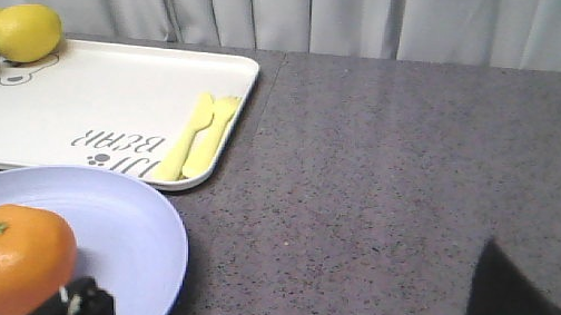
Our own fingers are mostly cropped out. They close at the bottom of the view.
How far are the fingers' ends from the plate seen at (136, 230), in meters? 0.315 m.
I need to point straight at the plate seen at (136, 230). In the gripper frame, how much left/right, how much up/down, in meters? Left by 0.110 m, down by 0.122 m.
